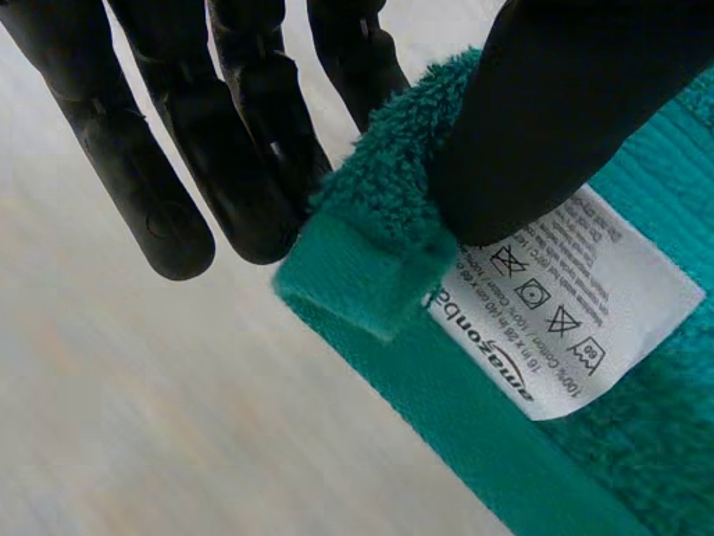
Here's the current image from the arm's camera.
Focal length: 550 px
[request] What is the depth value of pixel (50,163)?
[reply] Maybe 0.559 m.
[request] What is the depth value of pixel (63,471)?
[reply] Maybe 0.487 m.
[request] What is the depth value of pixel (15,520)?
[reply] Maybe 0.470 m.
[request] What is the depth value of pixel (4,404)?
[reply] Maybe 0.494 m.
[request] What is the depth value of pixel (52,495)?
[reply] Maybe 0.480 m.
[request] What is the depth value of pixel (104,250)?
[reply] Maybe 0.545 m.
